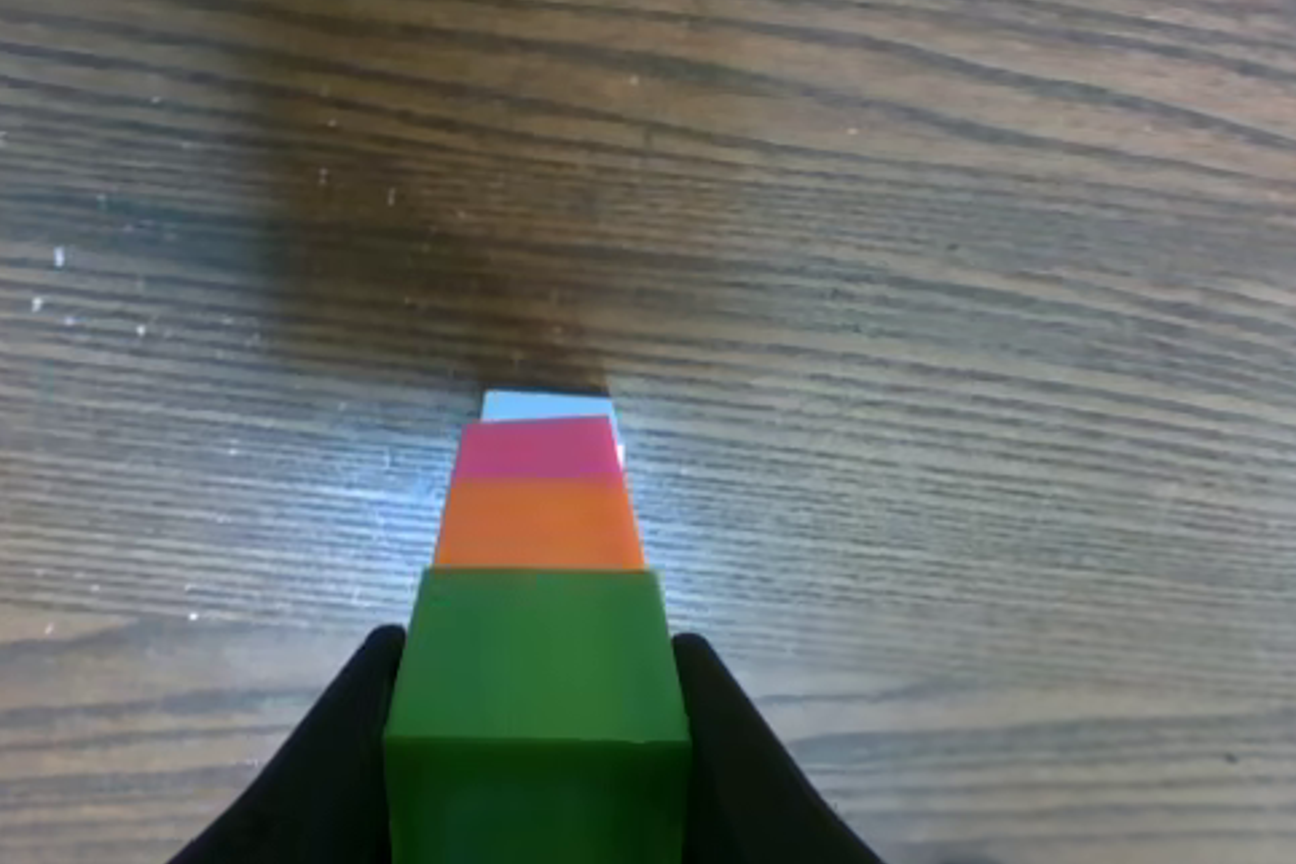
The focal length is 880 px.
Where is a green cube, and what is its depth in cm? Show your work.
Position in the image: (540, 739)
Edge pixels: (387, 727), (685, 727)
Span in the image = 685 - 387 = 298 px
Real span ≈ 2.6 cm
Distance = focal length * real span / span in the image = 880 * 2.6 / 298 = 7.7 cm
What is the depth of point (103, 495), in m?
0.185
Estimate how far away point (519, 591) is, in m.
0.093
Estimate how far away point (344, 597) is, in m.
0.193
